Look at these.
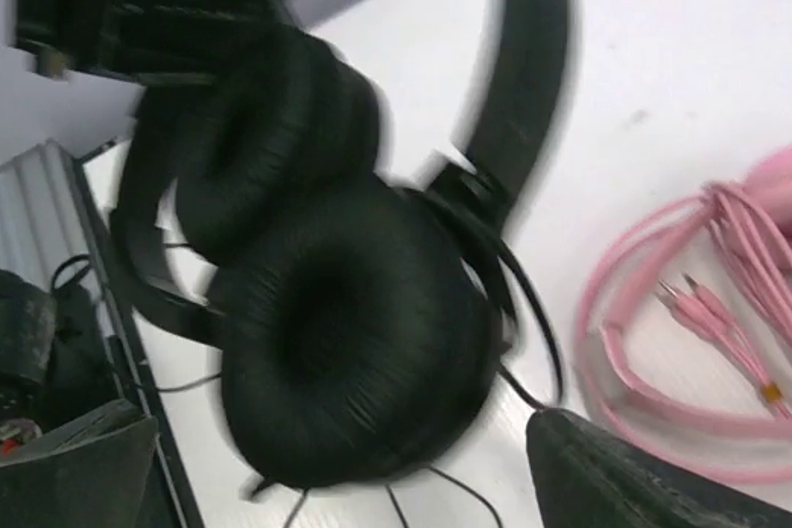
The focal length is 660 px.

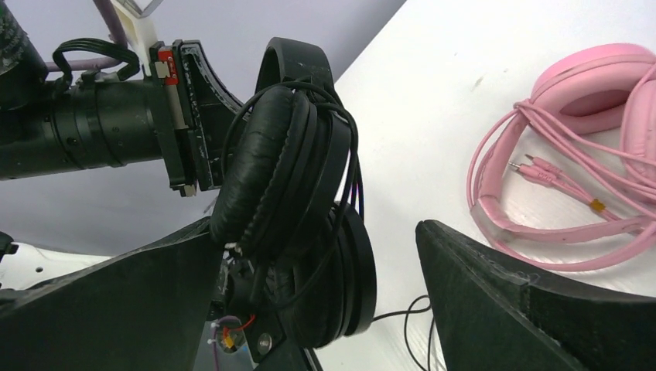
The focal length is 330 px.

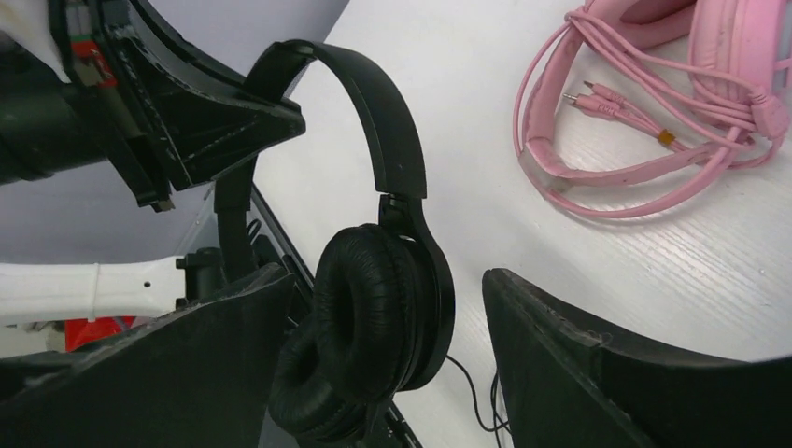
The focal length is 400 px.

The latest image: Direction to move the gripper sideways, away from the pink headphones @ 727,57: left.
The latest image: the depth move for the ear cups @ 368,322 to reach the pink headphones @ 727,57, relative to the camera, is farther
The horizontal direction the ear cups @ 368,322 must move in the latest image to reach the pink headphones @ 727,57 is right.
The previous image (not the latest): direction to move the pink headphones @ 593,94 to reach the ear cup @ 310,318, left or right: left
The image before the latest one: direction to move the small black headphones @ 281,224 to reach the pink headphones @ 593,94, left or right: right
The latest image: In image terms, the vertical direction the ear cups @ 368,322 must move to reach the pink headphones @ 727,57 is up.
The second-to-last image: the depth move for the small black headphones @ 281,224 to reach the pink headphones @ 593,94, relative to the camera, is farther
